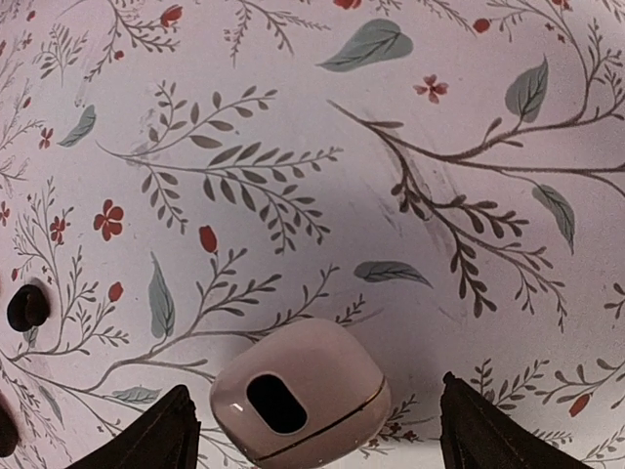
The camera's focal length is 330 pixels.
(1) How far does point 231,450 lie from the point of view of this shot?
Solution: 0.109 m
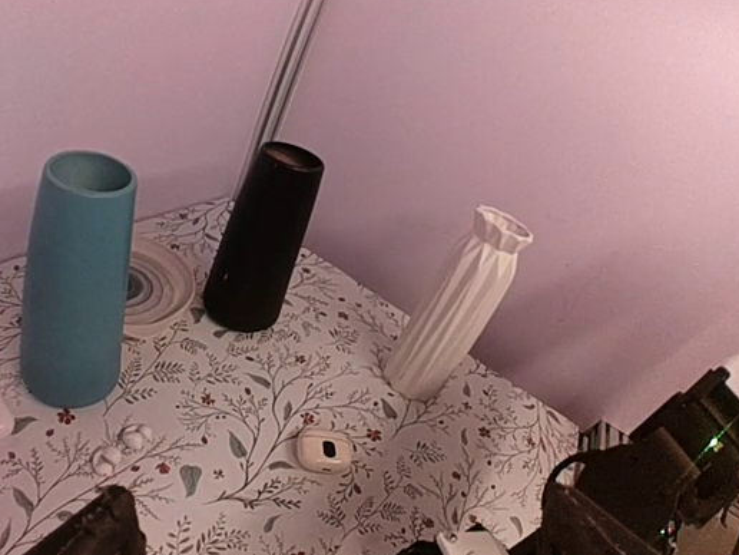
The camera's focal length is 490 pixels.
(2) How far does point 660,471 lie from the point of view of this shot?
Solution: 0.211 m
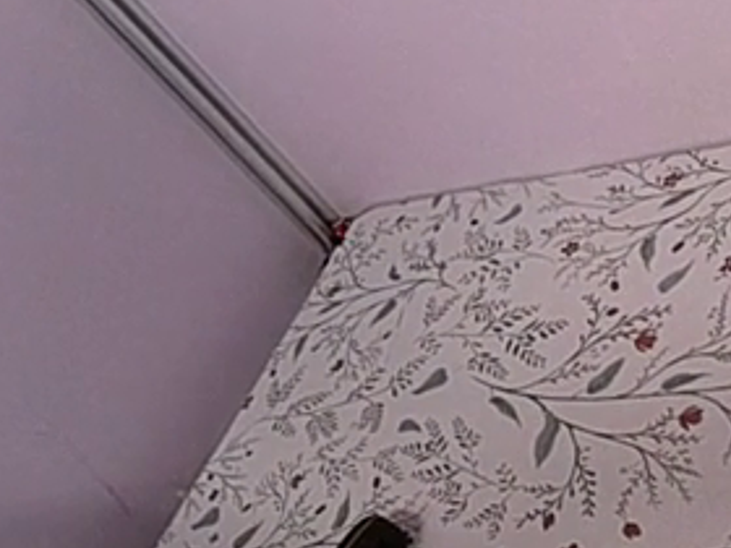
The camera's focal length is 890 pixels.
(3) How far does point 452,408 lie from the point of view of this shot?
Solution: 0.626 m
